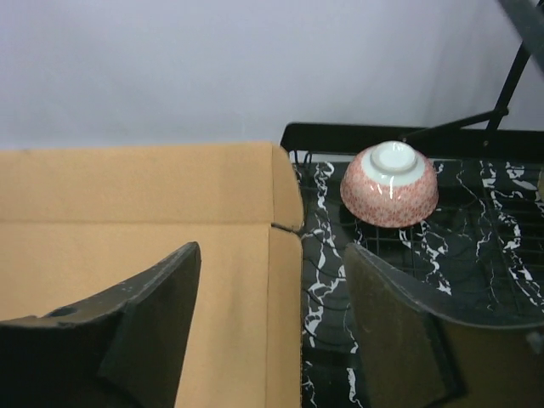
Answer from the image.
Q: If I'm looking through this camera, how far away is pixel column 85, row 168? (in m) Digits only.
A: 0.253
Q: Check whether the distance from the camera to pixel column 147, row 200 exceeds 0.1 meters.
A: Yes.
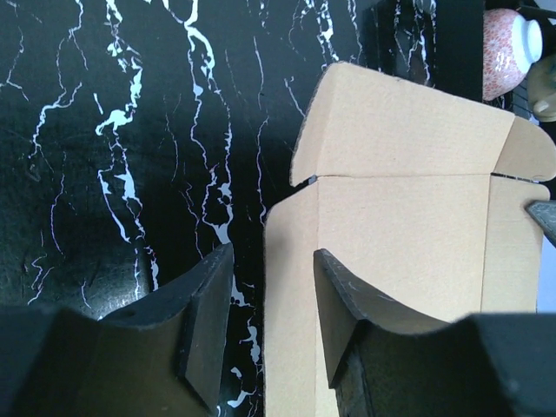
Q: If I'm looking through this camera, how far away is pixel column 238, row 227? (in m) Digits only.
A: 0.246
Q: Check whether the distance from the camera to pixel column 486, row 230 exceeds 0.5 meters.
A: No.
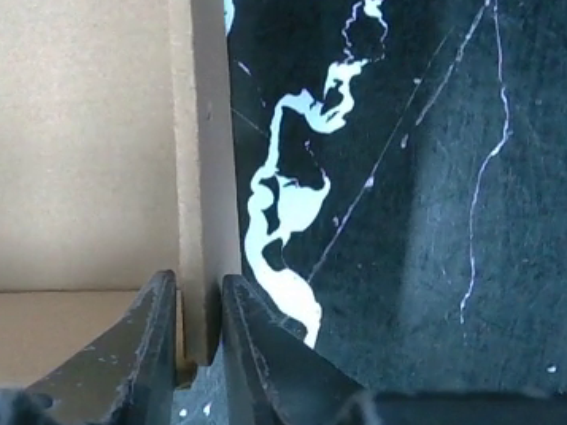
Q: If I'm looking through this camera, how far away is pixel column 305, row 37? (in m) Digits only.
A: 0.180
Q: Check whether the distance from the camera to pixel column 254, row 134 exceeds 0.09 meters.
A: Yes.
